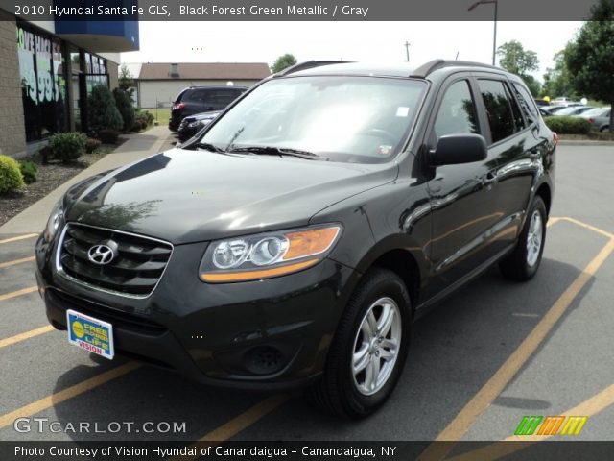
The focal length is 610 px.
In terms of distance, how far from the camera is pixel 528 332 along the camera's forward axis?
4457 mm

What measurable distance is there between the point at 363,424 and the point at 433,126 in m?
1.82

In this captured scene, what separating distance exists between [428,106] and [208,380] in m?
2.16

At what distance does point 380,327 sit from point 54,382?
6.42 feet

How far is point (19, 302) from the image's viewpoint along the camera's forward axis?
4922 mm

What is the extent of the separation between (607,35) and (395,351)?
84.8 ft

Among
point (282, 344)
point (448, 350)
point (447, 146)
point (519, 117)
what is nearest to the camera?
point (282, 344)

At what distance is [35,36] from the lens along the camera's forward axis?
16266 mm

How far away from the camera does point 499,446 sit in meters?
3.02

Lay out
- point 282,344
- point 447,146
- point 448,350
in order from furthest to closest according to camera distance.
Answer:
point 448,350 > point 447,146 > point 282,344

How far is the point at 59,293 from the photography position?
3.07 metres

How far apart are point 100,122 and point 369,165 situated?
19.2m

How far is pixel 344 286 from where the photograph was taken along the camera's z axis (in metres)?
2.78

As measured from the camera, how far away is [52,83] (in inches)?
700

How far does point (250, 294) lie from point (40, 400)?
1.62m

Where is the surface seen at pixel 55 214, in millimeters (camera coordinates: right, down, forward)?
(-1412, -89, 3410)

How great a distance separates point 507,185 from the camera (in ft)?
15.2

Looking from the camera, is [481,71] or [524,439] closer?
[524,439]

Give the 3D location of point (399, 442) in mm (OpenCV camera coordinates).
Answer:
(460, 1052, 3025)

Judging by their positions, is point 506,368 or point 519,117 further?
point 519,117

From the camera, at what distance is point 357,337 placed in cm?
299

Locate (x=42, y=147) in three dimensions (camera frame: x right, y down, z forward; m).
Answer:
(-6.58, -2.07, 15.14)
